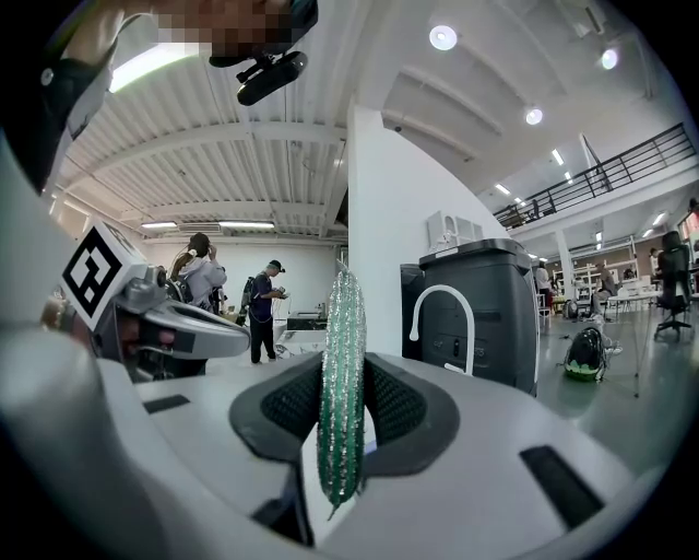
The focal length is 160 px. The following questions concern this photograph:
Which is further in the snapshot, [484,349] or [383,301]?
[383,301]

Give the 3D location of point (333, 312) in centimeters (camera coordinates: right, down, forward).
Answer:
(-1.0, 2.4, 10.0)

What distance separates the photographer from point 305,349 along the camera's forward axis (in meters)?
0.989

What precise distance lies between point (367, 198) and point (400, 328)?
0.771 m

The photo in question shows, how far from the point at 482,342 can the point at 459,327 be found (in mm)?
127

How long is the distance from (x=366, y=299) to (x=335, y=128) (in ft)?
6.601

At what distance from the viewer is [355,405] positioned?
0.071 m

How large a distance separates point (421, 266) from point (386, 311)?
0.326 m

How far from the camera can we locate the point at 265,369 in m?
0.067

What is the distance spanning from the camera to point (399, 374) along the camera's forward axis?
7.2cm

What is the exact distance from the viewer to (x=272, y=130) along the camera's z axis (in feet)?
4.732

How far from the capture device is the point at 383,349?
2.575 ft

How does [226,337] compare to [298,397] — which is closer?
[298,397]

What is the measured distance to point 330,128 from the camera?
1.559 m

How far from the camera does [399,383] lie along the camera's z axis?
0.067m

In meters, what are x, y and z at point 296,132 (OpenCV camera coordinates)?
(-0.617, -1.627, 1.514)

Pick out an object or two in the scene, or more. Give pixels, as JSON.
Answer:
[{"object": "white ribbed ceiling", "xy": [218, 154]}]

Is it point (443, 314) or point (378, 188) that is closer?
point (443, 314)
